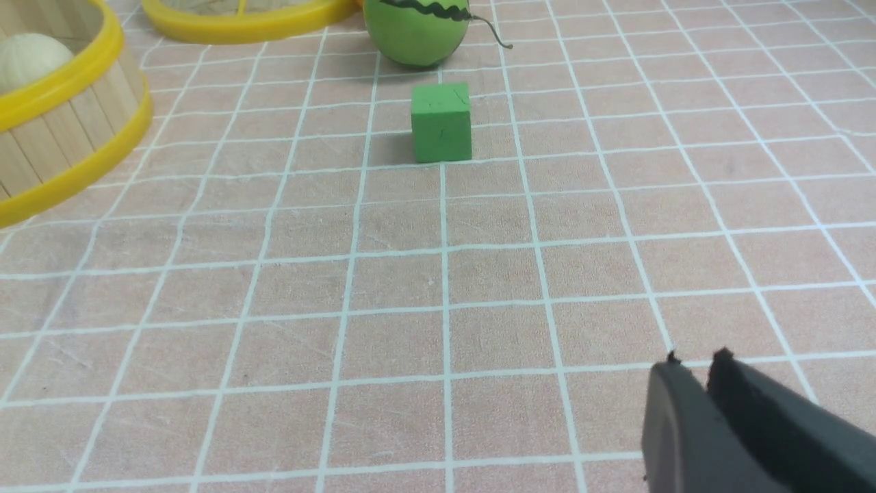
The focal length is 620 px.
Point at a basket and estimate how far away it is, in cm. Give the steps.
Position in the image: (196, 21)
Endpoints: (152, 22), (337, 22)
Apparent size = 337 − 152 = 185 px
Physical size ≈ 15.8 cm
Depth = focal length × physical size / apparent size = 620 × 15.8 / 185 = 53.0 cm
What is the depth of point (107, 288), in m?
0.32
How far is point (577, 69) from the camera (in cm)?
45.0
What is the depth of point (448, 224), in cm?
33.8
